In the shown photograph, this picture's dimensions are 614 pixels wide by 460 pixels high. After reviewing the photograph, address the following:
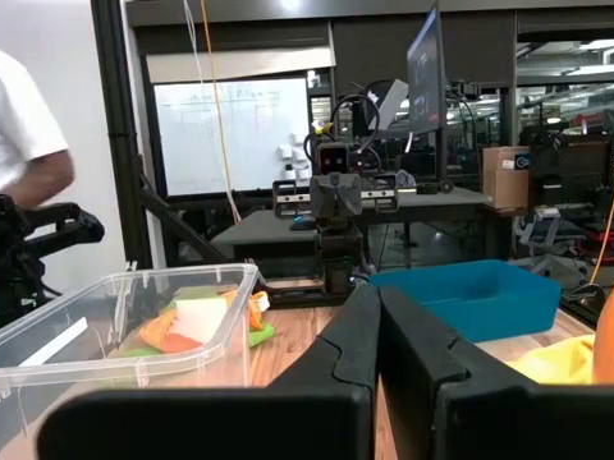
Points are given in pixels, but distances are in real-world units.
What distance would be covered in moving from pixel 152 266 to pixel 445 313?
535 mm

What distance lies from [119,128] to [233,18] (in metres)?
2.910

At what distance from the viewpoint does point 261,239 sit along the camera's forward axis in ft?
3.940

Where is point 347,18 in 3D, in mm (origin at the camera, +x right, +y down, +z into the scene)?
(314, -1619, 3166)

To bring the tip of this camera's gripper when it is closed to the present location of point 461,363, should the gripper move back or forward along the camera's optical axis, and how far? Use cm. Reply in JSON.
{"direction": "back", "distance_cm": 4.5}

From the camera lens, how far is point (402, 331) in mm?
77

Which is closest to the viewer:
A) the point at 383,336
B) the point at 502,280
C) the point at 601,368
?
the point at 383,336

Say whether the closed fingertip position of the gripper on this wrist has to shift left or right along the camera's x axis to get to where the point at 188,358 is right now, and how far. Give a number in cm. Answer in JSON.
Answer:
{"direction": "left", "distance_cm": 9.4}

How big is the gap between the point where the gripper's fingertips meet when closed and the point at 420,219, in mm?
1191

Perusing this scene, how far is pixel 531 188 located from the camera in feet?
8.201

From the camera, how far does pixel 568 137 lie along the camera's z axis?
7.671ft

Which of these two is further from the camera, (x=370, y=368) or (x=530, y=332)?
(x=530, y=332)

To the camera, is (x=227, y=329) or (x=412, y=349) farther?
(x=227, y=329)

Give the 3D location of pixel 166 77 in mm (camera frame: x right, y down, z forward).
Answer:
(-1108, -1220, 3425)

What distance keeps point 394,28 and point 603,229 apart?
6.806 feet

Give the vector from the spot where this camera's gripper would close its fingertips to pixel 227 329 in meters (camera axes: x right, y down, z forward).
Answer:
(-0.078, 0.054, 0.206)

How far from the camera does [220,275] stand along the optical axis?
0.510m

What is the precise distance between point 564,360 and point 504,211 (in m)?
2.389

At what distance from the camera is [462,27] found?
119.62 inches

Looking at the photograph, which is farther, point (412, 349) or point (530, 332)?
point (530, 332)

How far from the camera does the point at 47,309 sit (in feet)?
1.301

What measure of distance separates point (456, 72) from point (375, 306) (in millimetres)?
3418

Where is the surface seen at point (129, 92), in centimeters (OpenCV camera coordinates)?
(-30.1, -23.5, 73.9)

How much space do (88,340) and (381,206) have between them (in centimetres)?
40.7

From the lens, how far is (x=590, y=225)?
2595 millimetres

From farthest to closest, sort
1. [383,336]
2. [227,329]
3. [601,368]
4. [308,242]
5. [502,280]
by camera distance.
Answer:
[308,242]
[502,280]
[227,329]
[601,368]
[383,336]

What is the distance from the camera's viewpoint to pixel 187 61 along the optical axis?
3.389 metres
